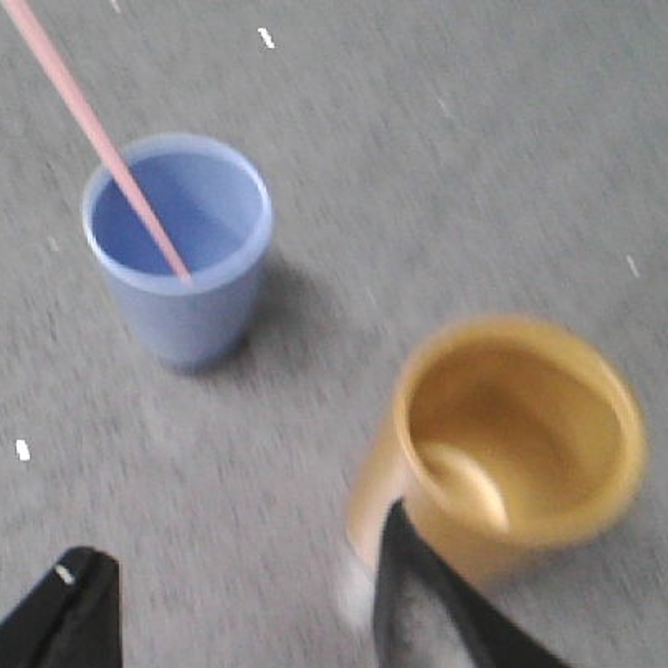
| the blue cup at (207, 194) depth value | 37.8 cm |
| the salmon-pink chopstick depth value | 30.1 cm |
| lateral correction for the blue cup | left by 1.4 cm |
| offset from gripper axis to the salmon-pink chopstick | left by 7.9 cm, up by 8.6 cm |
